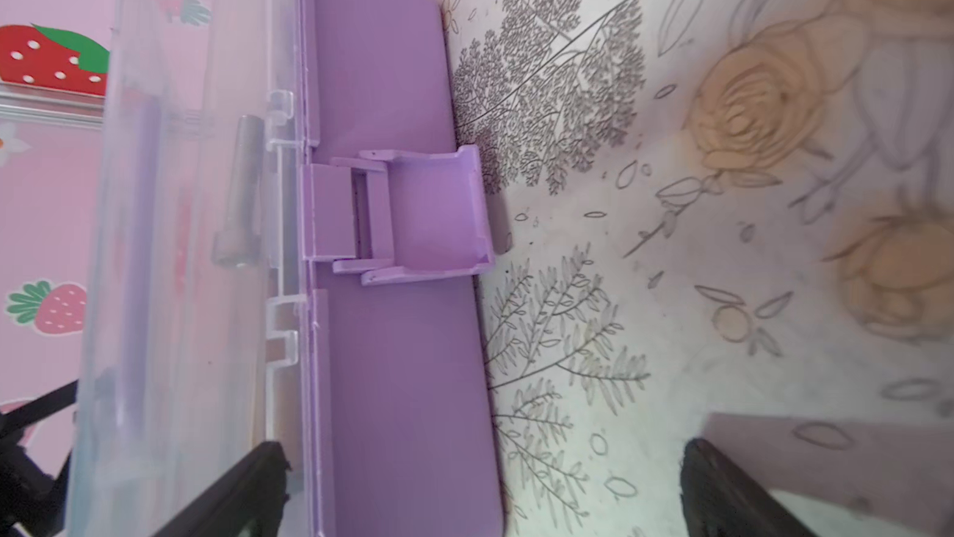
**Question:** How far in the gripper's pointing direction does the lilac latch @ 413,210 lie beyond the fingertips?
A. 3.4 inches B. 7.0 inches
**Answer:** A

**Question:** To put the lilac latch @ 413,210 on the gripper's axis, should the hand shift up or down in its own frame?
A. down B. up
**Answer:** B

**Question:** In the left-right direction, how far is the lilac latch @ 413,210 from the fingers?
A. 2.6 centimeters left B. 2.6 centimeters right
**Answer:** A

